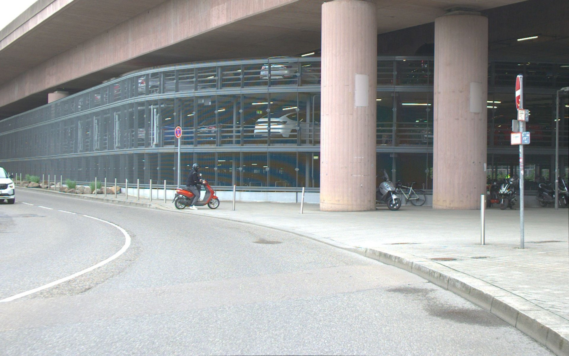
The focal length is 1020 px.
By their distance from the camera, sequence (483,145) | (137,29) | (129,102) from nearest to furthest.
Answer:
1. (483,145)
2. (129,102)
3. (137,29)

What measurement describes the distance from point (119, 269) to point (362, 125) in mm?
21089

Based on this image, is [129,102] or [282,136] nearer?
[282,136]

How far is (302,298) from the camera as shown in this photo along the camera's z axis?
11869 mm

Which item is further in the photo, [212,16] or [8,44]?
[8,44]

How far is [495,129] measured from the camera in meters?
43.6

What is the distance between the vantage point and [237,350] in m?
8.33

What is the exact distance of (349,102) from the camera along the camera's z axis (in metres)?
35.5

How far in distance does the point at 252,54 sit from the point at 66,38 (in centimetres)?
1917

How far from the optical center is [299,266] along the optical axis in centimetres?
1606

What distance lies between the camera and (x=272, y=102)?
51703mm

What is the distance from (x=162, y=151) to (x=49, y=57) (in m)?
32.8

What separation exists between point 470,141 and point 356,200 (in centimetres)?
519

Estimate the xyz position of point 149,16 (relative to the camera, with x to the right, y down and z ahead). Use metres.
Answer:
(-7.41, -8.71, 56.59)

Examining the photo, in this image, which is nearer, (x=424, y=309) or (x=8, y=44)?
(x=424, y=309)

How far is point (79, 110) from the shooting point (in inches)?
2677

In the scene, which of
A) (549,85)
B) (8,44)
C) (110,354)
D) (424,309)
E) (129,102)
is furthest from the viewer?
(8,44)

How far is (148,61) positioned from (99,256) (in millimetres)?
41722

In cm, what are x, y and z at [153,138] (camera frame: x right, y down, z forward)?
(-650, -177, 5102)

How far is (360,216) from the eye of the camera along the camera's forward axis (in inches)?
1258

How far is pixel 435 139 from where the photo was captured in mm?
43583

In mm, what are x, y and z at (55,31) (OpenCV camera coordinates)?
(-14678, -9201, 65605)

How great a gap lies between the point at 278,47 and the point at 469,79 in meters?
15.7
